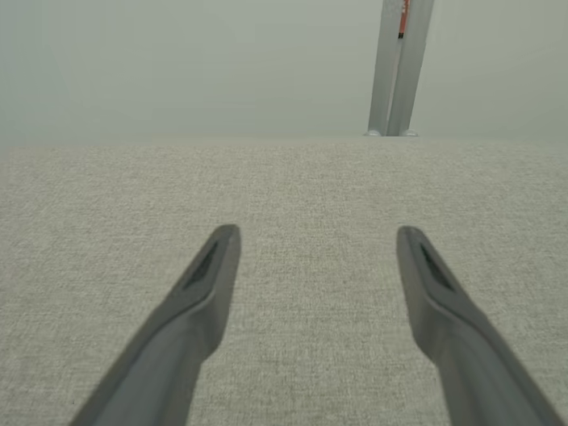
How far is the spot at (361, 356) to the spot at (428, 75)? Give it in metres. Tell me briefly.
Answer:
Measured in 3D, the distance from the spot at (361, 356) to the spot at (428, 75) is 0.61 m.
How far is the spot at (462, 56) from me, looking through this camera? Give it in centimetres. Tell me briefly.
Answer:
The distance between the lens and the spot at (462, 56) is 64 cm.
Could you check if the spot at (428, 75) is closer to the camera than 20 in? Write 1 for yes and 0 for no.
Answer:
0
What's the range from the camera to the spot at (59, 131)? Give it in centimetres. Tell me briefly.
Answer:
The range from the camera to the spot at (59, 131) is 72 cm.
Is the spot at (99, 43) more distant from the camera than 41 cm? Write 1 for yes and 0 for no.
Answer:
1
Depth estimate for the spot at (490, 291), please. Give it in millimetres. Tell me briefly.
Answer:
The spot at (490, 291) has a depth from the camera of 206 mm.
